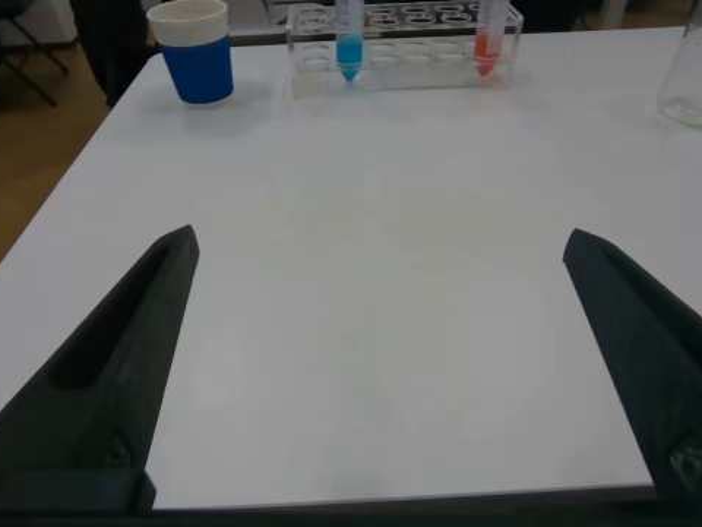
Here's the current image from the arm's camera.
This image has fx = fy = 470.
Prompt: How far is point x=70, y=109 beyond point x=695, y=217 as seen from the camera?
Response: 178.7 centimetres

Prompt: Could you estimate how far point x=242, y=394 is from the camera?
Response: 25.4 centimetres

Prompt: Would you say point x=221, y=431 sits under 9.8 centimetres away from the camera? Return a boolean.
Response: False

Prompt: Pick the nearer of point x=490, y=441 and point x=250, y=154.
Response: Point x=490, y=441

